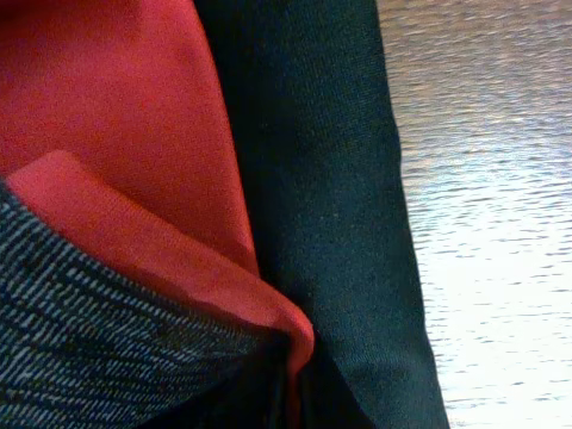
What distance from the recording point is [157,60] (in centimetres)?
8.0

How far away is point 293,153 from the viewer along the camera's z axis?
0.087m

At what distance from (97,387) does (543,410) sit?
0.482ft

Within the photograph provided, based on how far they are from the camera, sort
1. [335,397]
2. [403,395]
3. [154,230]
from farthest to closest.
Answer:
[403,395], [154,230], [335,397]

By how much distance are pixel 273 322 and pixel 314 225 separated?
0.080 feet

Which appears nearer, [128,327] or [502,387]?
[128,327]

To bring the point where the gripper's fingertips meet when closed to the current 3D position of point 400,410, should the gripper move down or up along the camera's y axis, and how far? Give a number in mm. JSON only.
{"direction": "down", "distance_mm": 23}

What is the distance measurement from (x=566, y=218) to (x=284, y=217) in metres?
0.077

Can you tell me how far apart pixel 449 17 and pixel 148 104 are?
2.67 inches

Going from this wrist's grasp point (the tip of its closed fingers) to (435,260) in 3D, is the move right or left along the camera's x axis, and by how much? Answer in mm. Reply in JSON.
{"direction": "right", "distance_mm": 42}

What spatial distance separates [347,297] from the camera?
0.097 metres

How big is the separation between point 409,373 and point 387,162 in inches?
2.43

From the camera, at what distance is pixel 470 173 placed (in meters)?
0.098

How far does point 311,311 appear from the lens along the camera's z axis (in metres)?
0.097

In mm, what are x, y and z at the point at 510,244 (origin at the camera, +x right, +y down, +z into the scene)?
(63, 9, 107)

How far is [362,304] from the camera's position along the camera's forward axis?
0.099 meters

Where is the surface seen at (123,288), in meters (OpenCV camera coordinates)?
(-0.033, 0.015, 0.080)

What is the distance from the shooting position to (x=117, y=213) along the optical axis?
7.9cm

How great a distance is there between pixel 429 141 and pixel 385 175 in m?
0.014

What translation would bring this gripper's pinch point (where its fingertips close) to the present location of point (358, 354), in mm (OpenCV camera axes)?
(18, 3, 8)

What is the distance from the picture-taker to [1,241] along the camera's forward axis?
0.231 feet

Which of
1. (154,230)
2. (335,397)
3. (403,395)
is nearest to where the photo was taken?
(335,397)

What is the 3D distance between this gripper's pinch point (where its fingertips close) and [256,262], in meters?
0.024

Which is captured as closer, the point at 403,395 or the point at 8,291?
the point at 8,291

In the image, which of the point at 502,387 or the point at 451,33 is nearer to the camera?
the point at 451,33

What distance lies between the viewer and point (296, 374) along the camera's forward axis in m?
0.075

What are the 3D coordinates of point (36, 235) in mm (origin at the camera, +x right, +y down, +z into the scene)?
(-47, 4, 72)
